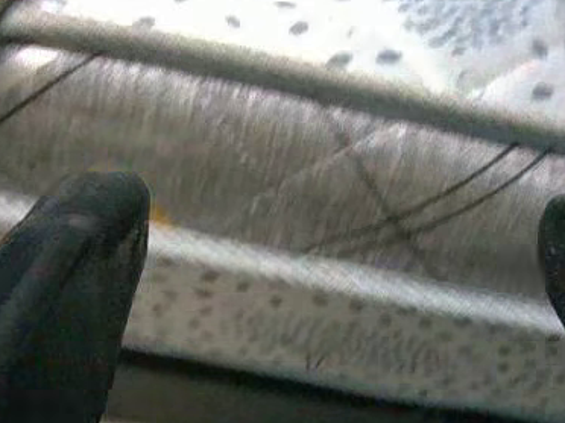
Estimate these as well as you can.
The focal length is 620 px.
By my estimate, the spot at pixel (426, 338) is 272mm from the camera.
The spot at pixel (110, 231) and the spot at pixel (552, 20) differ in depth, and the closer of them is the spot at pixel (110, 231).
From the viewpoint of this photo, the spot at pixel (501, 278) is 225mm away.
The spot at pixel (126, 185) lies at roughly 92mm from the camera.
Seen from the camera, the spot at pixel (216, 119) lies at a depth of 202mm.
The spot at pixel (467, 360) appears at a camera distance of 286mm.
The real-world distance between the spot at pixel (126, 185) and the spot at pixel (467, 360) is approximately 234mm.
